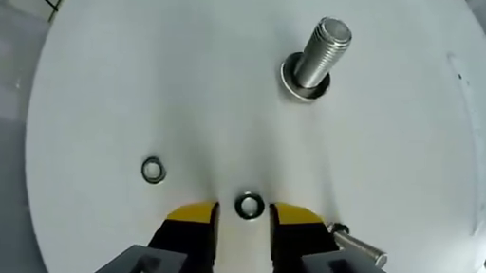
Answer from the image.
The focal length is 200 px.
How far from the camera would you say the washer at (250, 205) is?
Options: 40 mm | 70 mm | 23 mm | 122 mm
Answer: 122 mm
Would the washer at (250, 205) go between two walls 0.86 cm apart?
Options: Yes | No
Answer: No
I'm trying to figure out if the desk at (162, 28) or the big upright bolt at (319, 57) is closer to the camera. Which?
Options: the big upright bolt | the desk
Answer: the big upright bolt
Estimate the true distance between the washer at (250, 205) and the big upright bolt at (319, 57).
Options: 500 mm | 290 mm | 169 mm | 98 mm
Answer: 98 mm
